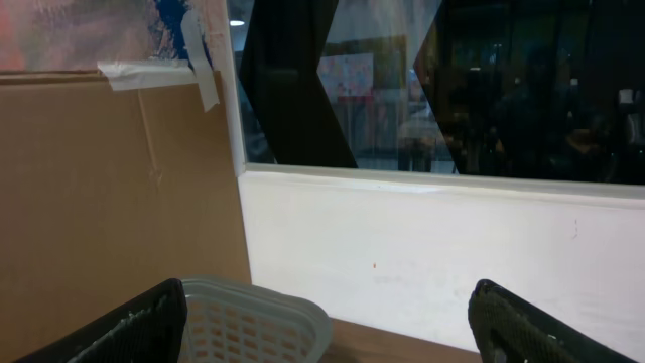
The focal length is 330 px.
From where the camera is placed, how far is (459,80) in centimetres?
61.3

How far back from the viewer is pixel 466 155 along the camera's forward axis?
25.44 inches

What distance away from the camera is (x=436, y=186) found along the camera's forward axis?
0.646 meters

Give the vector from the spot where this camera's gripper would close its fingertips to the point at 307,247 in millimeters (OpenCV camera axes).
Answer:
(-40, 126, 699)

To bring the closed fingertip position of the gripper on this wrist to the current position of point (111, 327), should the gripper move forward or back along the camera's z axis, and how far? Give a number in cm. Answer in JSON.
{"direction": "back", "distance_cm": 2.7}

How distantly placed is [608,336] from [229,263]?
777mm

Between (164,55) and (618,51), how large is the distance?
770 millimetres

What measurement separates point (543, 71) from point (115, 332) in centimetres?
68.6

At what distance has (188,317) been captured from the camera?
52.4cm

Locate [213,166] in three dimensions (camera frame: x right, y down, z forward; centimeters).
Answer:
(-24.8, -3.2, 72.8)

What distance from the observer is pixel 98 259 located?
50.8cm

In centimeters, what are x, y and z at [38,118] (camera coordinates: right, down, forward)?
(-37.8, -8.3, 42.7)

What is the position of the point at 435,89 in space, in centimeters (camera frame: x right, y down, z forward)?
(21.5, -17.9, 63.3)

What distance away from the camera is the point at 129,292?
55.9 centimetres

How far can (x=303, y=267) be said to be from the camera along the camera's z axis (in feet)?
2.673

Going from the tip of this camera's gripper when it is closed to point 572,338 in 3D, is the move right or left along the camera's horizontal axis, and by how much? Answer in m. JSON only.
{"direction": "right", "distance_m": 0.048}

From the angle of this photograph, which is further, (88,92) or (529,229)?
(529,229)

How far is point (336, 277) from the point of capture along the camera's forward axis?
0.786m

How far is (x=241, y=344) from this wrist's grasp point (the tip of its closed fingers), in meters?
0.483

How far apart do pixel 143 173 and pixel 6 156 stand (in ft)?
0.619

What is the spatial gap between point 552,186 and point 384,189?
305 millimetres

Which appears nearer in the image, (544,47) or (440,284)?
(544,47)

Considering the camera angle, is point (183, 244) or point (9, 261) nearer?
point (9, 261)

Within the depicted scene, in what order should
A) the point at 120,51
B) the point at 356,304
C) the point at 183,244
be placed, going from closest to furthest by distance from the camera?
the point at 120,51, the point at 183,244, the point at 356,304

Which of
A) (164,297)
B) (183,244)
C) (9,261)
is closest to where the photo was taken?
(164,297)

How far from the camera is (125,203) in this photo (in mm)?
544

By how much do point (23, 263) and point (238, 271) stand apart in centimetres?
45.7
